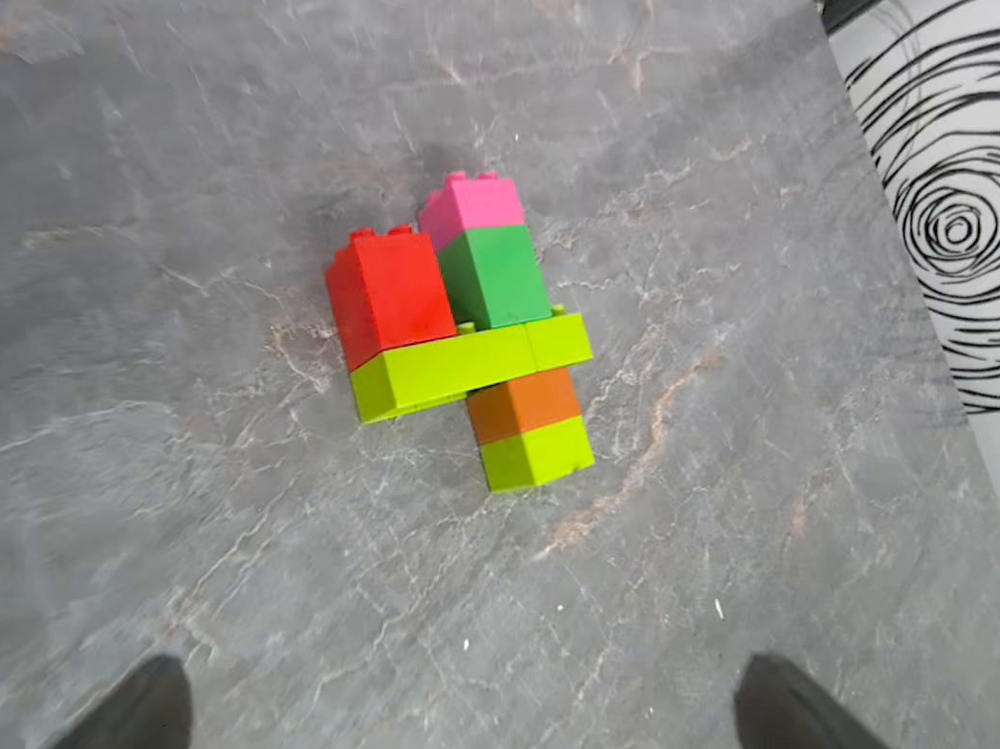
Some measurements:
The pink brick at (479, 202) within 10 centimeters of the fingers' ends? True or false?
False.
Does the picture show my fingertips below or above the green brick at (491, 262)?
Below.
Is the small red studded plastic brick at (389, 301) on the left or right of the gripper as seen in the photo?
Left.
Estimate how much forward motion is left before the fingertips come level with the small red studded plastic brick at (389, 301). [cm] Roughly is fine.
~15 centimeters.
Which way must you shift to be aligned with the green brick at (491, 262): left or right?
Right.
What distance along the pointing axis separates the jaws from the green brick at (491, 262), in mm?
~178 millimeters.
